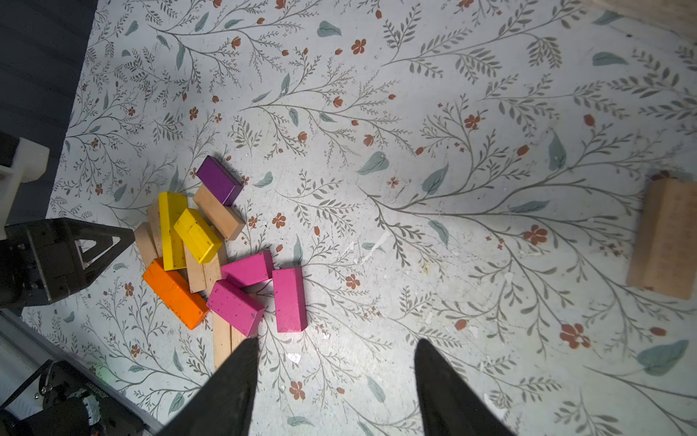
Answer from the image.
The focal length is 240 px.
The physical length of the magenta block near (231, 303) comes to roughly 63 mm.
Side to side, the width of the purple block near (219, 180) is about 33 mm.
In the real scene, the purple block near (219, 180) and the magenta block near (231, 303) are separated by 135 mm, point to point.
